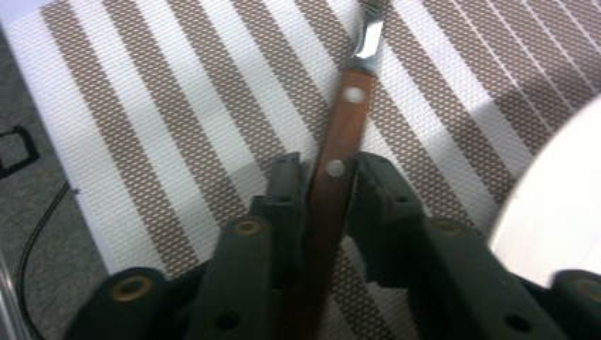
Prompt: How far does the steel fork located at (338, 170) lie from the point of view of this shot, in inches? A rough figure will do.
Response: Roughly 4 inches from the viewpoint.

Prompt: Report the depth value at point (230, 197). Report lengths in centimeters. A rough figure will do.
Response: Approximately 11 centimeters.

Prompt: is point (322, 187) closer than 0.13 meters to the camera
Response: Yes.

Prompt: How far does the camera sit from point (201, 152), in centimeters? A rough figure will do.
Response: 11 centimeters, roughly.

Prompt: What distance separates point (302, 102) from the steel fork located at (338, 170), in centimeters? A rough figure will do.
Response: Close to 4 centimeters.

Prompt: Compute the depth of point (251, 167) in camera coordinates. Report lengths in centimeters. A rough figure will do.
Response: The depth is 11 centimeters.

